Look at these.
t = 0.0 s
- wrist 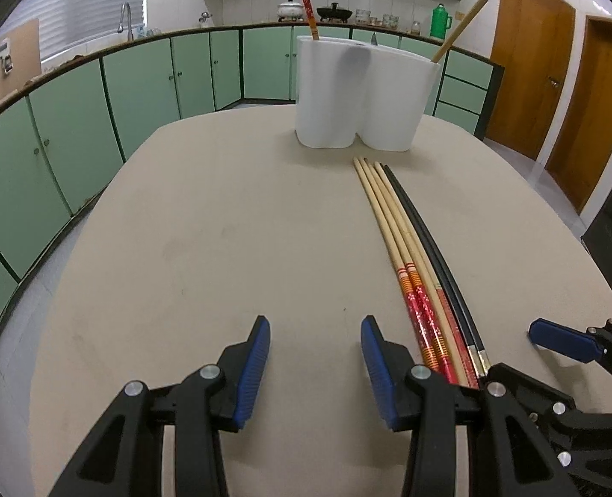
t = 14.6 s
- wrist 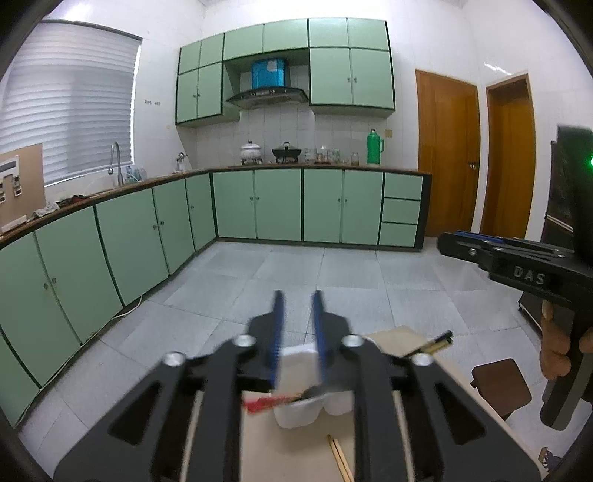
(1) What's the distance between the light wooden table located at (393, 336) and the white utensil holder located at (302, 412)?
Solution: 0.290 meters
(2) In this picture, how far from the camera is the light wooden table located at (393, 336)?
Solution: 0.423 meters
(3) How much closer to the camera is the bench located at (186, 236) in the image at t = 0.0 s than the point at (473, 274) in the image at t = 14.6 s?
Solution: 1.414 meters
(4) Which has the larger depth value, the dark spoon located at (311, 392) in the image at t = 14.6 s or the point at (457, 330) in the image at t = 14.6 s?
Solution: the point at (457, 330) in the image at t = 14.6 s
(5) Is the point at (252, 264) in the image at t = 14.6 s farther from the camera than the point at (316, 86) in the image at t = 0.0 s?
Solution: yep
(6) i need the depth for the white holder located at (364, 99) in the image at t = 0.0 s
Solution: 0.236 meters
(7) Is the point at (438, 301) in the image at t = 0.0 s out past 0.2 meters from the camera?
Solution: nope
